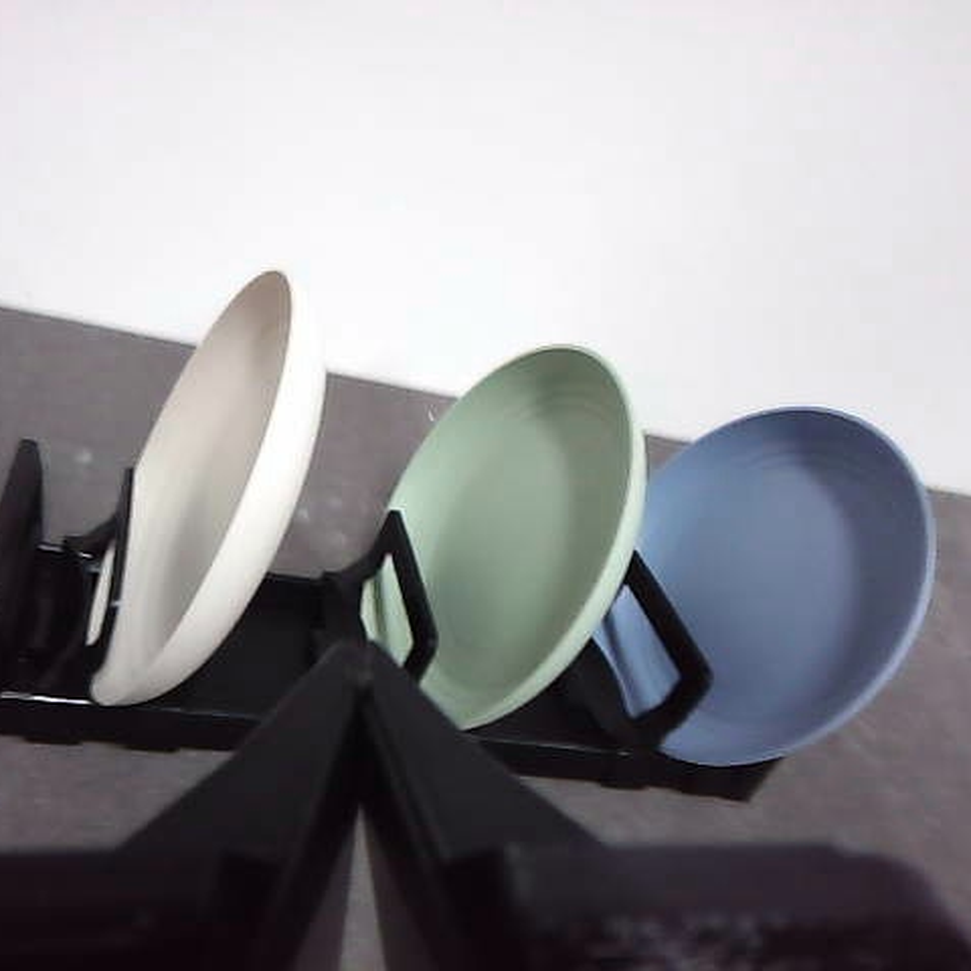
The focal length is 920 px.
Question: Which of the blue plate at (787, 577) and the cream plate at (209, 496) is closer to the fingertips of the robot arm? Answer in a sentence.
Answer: The cream plate, it's closer.

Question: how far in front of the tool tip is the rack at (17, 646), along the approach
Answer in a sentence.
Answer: The rack at (17, 646) is 26.1 cm ahead.

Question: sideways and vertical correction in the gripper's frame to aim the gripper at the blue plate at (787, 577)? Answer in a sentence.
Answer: To line the gripper up with the blue plate at (787, 577) in its own frame, it should move 22.8 cm right and 14.6 cm down.

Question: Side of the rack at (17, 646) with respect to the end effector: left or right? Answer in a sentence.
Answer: That's left.

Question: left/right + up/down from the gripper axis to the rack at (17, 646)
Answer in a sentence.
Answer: To line the gripper up with the rack at (17, 646) in its own frame, it should move 15.5 cm left and 14.3 cm down.

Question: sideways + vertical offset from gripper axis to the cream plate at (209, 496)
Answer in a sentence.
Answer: The gripper should go 6.9 cm left and 8.1 cm down.

